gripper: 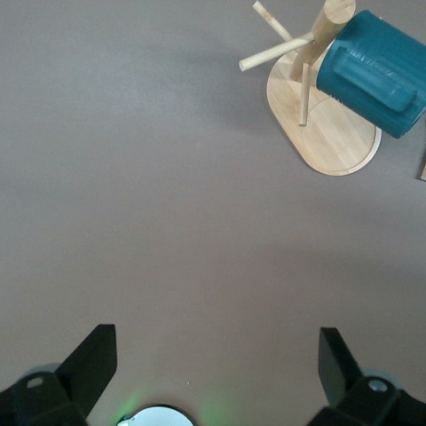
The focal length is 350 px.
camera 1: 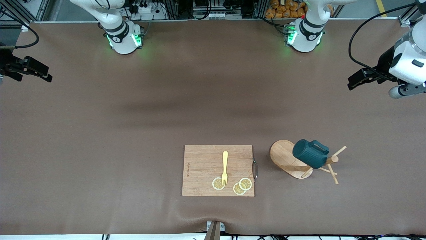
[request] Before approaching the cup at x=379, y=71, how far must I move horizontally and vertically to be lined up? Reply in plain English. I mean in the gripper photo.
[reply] Correction is 12.6 cm right and 17.2 cm up.
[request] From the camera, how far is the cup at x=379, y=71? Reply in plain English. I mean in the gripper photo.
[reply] It's 28.3 cm away.
